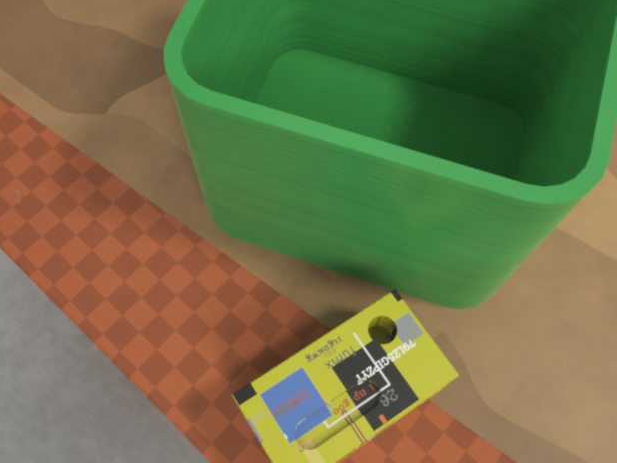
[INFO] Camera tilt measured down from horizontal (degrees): 67
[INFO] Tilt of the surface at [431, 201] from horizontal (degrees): 90
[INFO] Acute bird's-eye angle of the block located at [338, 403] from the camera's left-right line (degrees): 33
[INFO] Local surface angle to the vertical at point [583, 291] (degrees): 90
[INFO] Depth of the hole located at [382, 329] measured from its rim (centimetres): 1.8
